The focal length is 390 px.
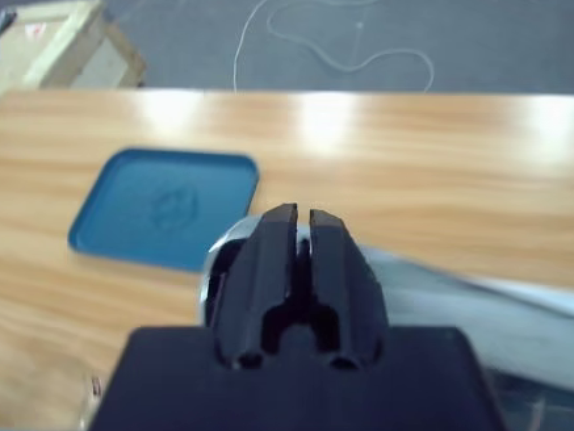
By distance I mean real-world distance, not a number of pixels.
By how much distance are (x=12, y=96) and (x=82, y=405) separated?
61.2 cm

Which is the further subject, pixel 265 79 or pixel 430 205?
pixel 265 79

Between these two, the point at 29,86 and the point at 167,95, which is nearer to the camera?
the point at 167,95

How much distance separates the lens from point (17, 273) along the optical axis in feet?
1.70

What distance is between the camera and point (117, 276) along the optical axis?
1.554 feet

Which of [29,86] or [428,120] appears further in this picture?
[29,86]

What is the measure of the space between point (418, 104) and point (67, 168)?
506 mm

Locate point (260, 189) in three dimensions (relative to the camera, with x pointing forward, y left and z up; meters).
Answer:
(0.484, 0.032, 0.031)

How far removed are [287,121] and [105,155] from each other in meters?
0.28

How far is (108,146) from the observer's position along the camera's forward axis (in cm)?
59.8

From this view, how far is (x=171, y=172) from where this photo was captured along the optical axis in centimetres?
53.5

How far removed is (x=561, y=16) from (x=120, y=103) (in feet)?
5.49

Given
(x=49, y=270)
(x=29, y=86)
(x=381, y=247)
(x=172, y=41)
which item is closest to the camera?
(x=381, y=247)

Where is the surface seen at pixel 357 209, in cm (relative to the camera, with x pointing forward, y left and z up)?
(43.4, -7.9, 0.6)

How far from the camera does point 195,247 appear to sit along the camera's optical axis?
1.525ft

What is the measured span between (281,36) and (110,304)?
171.9 centimetres

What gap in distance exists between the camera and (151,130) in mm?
590

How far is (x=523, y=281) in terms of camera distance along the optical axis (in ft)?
1.15

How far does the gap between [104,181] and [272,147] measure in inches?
9.68

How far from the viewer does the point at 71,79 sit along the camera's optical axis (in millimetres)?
1287

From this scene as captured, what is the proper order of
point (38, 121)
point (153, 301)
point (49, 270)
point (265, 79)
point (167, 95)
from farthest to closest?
point (265, 79) → point (38, 121) → point (167, 95) → point (49, 270) → point (153, 301)

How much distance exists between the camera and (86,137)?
623mm

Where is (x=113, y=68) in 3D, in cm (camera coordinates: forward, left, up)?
(142.2, 60.9, 51.3)
